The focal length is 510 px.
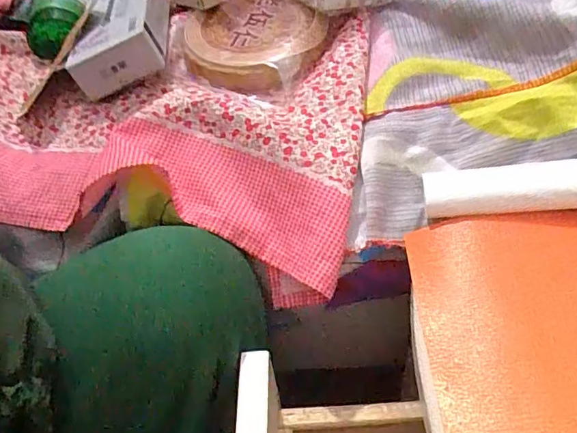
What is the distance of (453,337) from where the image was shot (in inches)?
9.64

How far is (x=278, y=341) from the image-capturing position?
0.38m

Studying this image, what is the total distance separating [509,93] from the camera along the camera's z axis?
32.6cm

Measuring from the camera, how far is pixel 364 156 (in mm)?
316

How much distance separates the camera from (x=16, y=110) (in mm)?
390

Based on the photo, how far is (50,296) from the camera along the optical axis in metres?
0.29

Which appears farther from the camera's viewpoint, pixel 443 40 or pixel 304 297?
pixel 443 40

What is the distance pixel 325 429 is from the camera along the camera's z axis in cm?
30.9

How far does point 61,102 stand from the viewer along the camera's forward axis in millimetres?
379

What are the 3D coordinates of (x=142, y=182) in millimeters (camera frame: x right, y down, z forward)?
(-88, -20, 308)

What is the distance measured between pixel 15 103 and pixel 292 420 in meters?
0.31

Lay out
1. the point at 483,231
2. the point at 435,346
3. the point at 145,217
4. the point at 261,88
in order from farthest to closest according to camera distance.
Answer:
the point at 261,88 > the point at 145,217 > the point at 483,231 > the point at 435,346

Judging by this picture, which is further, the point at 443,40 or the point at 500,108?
the point at 443,40

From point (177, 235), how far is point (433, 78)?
0.21 metres

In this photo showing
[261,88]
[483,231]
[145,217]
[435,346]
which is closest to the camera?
[435,346]

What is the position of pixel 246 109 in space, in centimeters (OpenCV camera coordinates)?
(-2.7, -7.0, 33.0)

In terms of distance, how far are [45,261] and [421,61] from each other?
0.29 metres

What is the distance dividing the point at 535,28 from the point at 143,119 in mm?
267

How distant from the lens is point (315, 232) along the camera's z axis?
30.4 centimetres

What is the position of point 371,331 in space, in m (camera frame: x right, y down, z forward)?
(0.064, 0.088, 0.385)

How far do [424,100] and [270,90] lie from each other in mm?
111

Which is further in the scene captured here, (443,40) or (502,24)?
(443,40)

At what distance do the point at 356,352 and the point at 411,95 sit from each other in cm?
20.0
